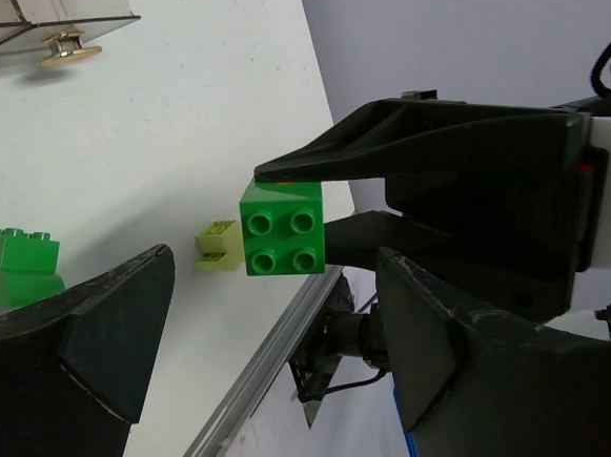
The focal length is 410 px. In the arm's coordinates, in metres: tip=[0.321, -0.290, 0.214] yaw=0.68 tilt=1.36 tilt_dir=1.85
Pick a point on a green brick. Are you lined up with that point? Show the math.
Green brick: pixel (12, 249)
Where the gripper would land if lowered straight down: (25, 271)
Error right in the image: about -0.007 m
Error up in the image: about 0.012 m
Image right, in the arm's axes = (cos(yaw), sin(yaw)) = (cos(0.68), sin(0.68)) = (0.778, 0.629)
Image up, in the arm's axes = (-sin(yaw), cos(yaw)) = (-0.629, 0.778)
Move = error right * image right + error up * image up = -0.007 * (0.778, 0.629) + 0.012 * (-0.629, 0.778) = (-0.013, 0.005) m
Goal = tip + move = (0.321, -0.290) + (-0.013, 0.005) = (0.308, -0.285) m
Distance to move = sqrt((-0.013)^2 + 0.005^2) = 0.014 m
Lined up (within 0.02 m)? 0.014 < 0.02, so yes
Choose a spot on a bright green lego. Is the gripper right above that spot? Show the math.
Bright green lego: pixel (282, 214)
Where the gripper would land if lowered straight down: (25, 271)
Error right in the image: about 0.005 m
Error up in the image: about 0.016 m
Image right, in the arm's axes = (cos(yaw), sin(yaw)) = (cos(0.68), sin(0.68)) = (0.778, 0.629)
Image up, in the arm's axes = (-sin(yaw), cos(yaw)) = (-0.629, 0.778)
Move = error right * image right + error up * image up = 0.005 * (0.778, 0.629) + 0.016 * (-0.629, 0.778) = (-0.006, 0.016) m
Goal = tip + move = (0.321, -0.290) + (-0.006, 0.016) = (0.315, -0.274) m
Distance to move = sqrt((-0.006)^2 + 0.016^2) = 0.017 m
Lined up (within 0.02 m)? 0.017 < 0.02, so yes
